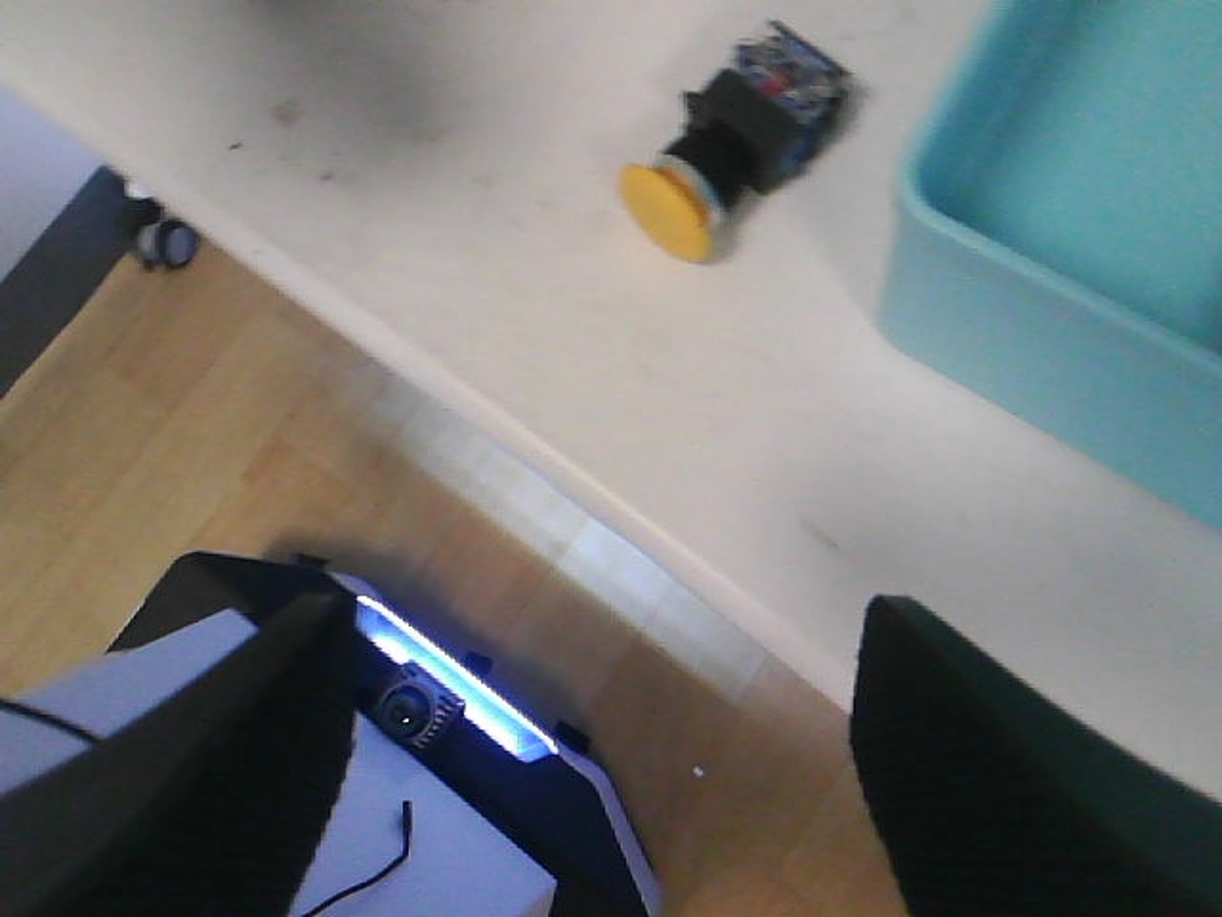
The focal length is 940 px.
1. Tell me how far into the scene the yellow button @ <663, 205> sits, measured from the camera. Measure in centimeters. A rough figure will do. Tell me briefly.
The camera sees the yellow button @ <663, 205> at a depth of 31 centimeters.
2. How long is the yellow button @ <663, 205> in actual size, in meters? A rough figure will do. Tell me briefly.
The estimated length of the yellow button @ <663, 205> is 0.04 meters.
